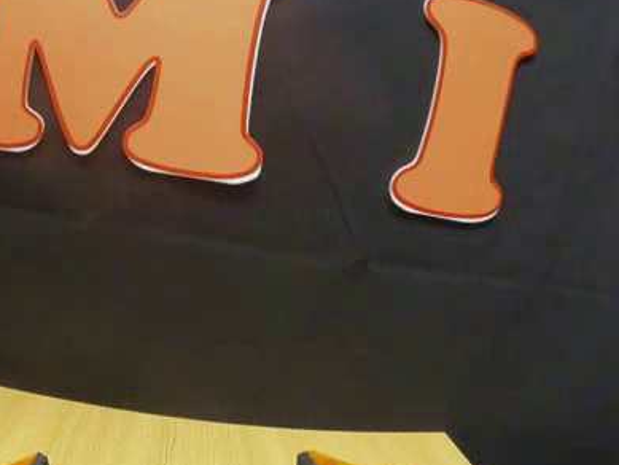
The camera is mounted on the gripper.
From the look of it, the point at x=153, y=359 is 23 inches from the camera.
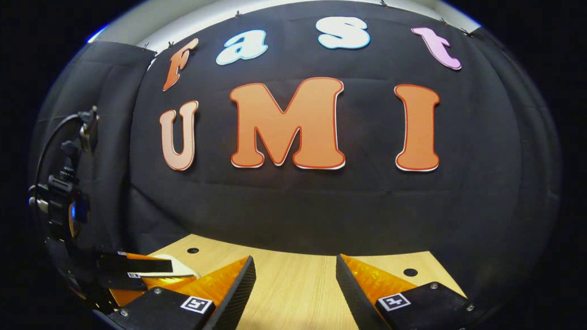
From the look of it, the point at x=196, y=95 is 23 inches from the camera.
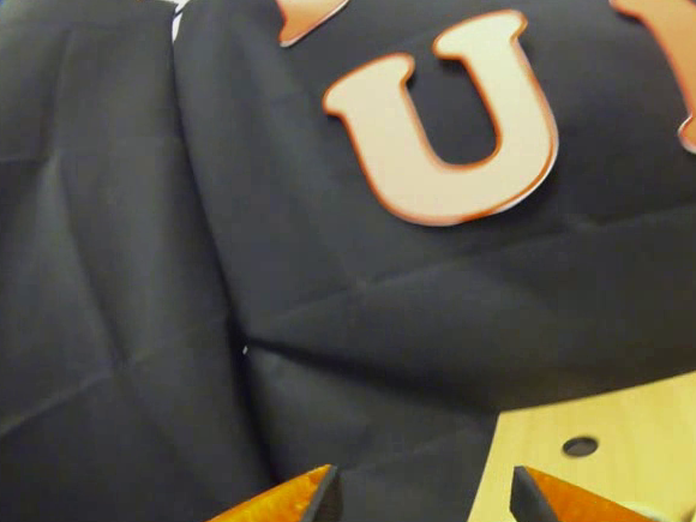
From the look of it, the point at x=191, y=250 is 26 inches from the camera.
